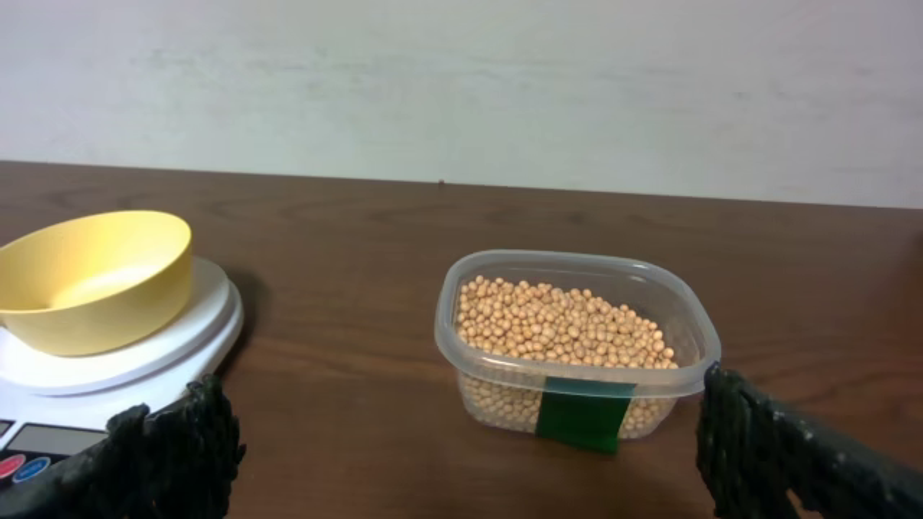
Operator question: is the scale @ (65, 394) to the gripper's left in this view? (Y/N)
Answer: Y
How far off are the gripper fingertips from the yellow scoop, in millimetres? A rough figure will do.
Answer: I'd put it at 354 millimetres.
Where along the depth axis is the scale, counting from the camera, in millimetres? A rough figure will do.
Answer: It's 273 millimetres away.
